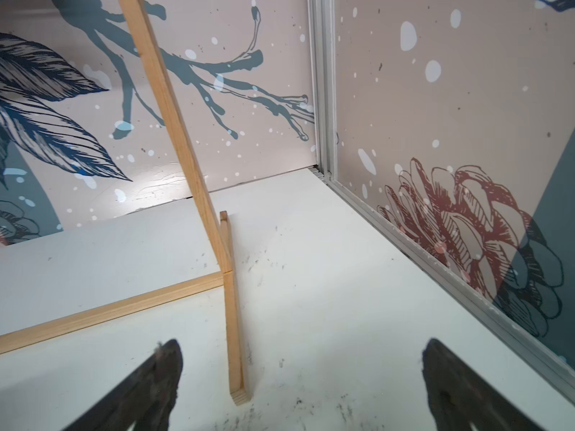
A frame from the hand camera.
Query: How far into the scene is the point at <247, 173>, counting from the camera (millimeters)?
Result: 604 mm
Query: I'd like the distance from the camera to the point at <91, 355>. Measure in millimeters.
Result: 259 mm
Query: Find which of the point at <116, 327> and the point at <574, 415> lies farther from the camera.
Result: the point at <116, 327>
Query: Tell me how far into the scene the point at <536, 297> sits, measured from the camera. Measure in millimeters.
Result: 246 mm
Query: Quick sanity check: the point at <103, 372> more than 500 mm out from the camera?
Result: no
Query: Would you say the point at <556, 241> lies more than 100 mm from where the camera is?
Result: yes
